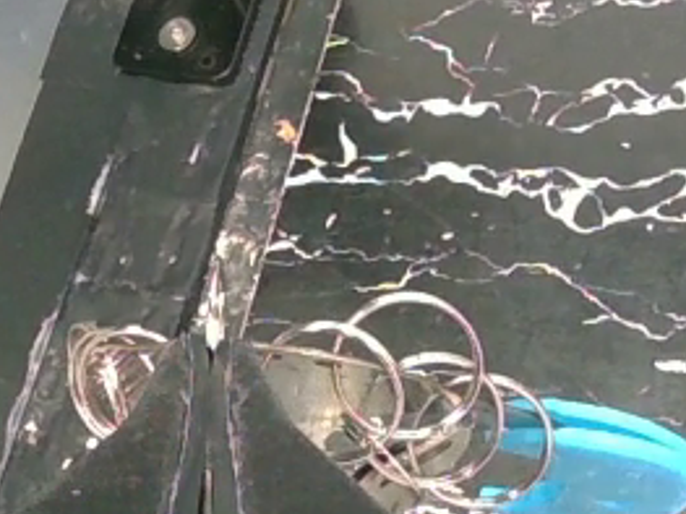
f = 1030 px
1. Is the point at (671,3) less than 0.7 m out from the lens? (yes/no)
Yes
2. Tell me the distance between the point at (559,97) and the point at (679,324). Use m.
I get 0.115 m.
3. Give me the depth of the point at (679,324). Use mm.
Somewhere near 430 mm.
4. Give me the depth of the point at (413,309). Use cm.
45.4 cm or so.
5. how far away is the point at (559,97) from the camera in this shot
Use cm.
Looks like 47.5 cm.
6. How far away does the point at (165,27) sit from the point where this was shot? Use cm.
It's 53.0 cm away.
